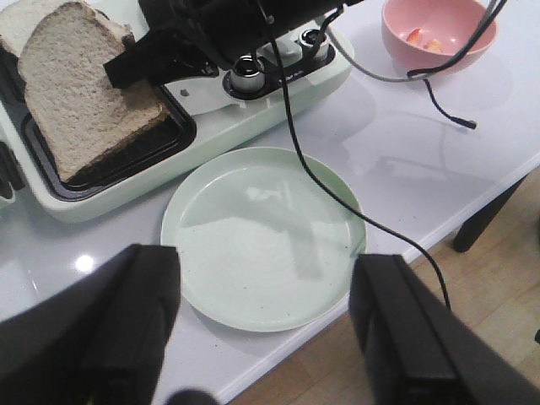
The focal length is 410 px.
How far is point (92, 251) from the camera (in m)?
0.38
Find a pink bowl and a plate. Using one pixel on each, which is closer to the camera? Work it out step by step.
Pink bowl: at (449, 21), depth ≈ 53.5 cm
Plate: at (268, 248), depth ≈ 37.9 cm
Comparison: 37.9 < 53.5
Closer: plate
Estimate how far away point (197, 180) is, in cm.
40.4
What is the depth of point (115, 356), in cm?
7.5
